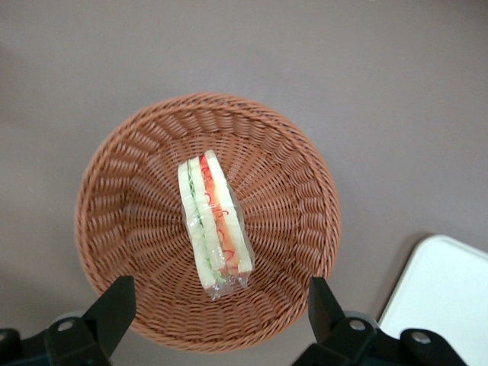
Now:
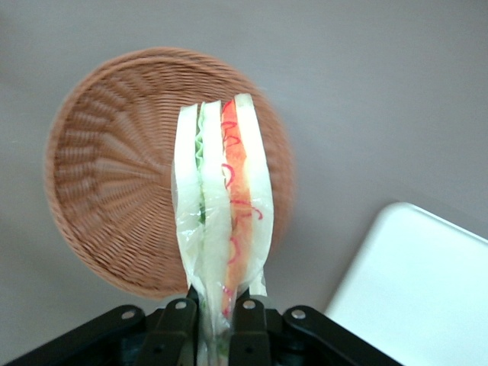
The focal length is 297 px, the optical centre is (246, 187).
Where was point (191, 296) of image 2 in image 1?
on the gripper
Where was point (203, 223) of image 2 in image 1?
moved
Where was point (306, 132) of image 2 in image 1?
[342, 170]
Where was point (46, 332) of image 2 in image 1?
out of view
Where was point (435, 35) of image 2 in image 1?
[459, 75]
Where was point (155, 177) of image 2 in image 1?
hidden
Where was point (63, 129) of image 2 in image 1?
[97, 178]
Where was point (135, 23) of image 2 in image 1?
[164, 63]
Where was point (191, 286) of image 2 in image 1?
on the gripper
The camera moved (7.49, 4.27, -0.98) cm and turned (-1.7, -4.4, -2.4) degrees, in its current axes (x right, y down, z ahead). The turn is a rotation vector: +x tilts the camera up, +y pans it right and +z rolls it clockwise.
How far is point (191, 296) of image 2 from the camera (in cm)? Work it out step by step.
In image 1: it moves with the camera, so can't triangulate
Depth ≈ 12.6 cm
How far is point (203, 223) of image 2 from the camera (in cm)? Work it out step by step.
In image 1: it moved, so can't triangulate
Depth ≈ 14.9 cm
